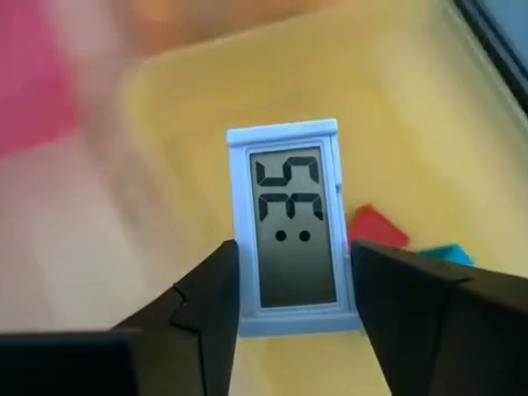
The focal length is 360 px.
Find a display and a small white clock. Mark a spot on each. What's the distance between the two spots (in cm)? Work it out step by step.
Display: at (295, 263), depth ≈ 10.6 cm
Small white clock: at (297, 301), depth ≈ 10.4 cm
Gap in the image plane ≈ 1.1 cm
Depth gap = 10.6 − 10.4 = 0.2 cm
Straight-line distance = √(gap in the image plane² + depth gap²) = √(1.1² + 0.2²) = 1.1 cm
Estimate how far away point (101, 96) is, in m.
0.214
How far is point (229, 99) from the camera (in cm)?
22.9
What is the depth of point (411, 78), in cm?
26.2
